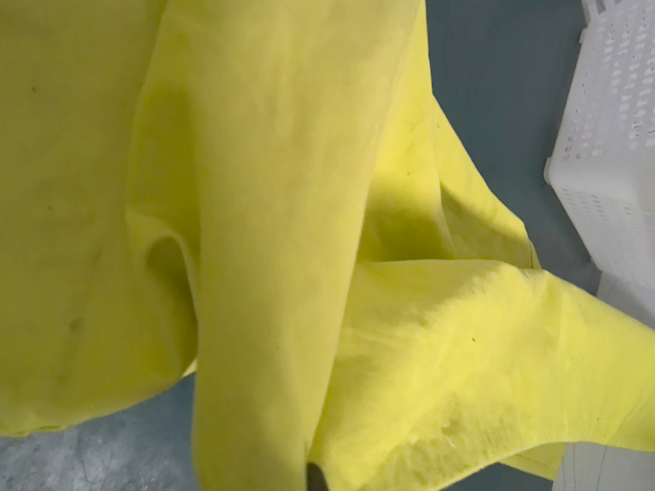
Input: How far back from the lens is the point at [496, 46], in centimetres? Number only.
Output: 34.9
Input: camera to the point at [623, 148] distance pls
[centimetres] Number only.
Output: 38.4
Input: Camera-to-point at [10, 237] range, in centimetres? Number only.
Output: 11.5
